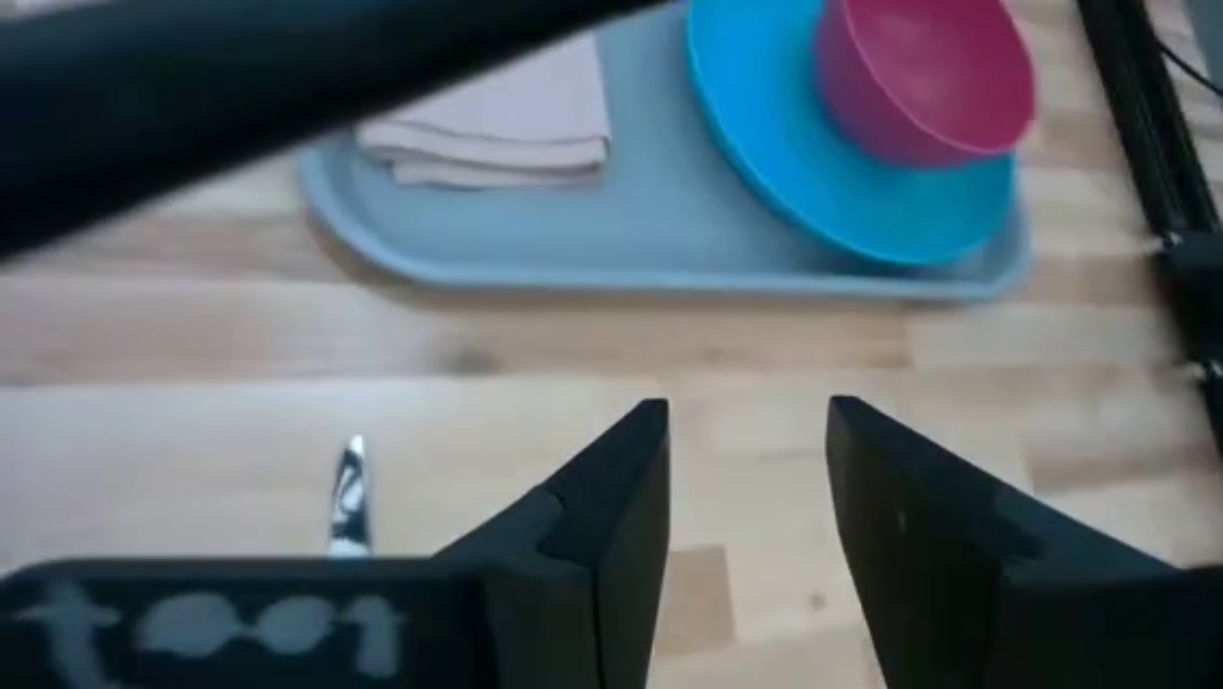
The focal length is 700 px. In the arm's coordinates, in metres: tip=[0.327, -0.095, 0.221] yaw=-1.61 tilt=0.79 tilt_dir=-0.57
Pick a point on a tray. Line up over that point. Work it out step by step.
Tray: at (644, 237)
Spot straight below the gripper: (476, 496)
Offset right in the picture ≈ 0.078 m
Offset up in the picture ≈ 0.141 m
Picture right, in the arm's axes = (cos(yaw), sin(yaw)) = (cos(-1.61), sin(-1.61)) = (-0.039, -0.999)
Picture up, in the arm's axes = (-sin(yaw), cos(yaw)) = (0.999, -0.039)
Move = offset right · picture right + offset up · picture up = 0.078 · (-0.039, -0.999) + 0.141 · (0.999, -0.039) = (0.138, -0.083) m
New position = tip + move = (0.327, -0.095) + (0.138, -0.083) = (0.465, -0.178) m
Length of the move = √(0.138² + (-0.083)²) = 0.161 m
Lined up before moving (within 0.02 m)? 0.161 ≥ 0.02, so no
